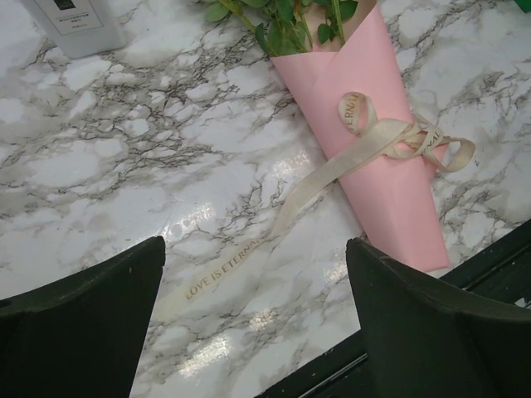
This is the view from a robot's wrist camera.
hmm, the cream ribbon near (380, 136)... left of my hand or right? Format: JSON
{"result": "right"}

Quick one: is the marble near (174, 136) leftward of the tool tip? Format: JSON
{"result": true}

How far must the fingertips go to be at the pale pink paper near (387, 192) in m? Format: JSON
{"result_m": 0.269}

